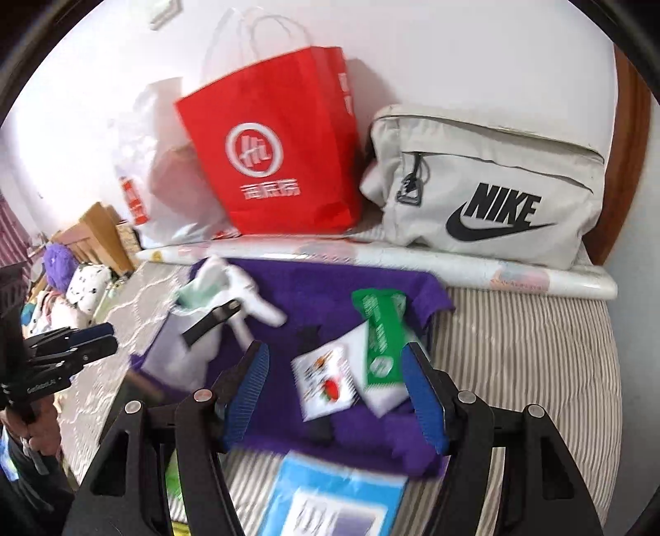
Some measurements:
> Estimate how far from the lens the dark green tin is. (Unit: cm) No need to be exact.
not in this picture
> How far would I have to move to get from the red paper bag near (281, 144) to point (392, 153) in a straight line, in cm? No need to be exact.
14cm
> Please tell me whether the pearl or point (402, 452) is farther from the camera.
not found
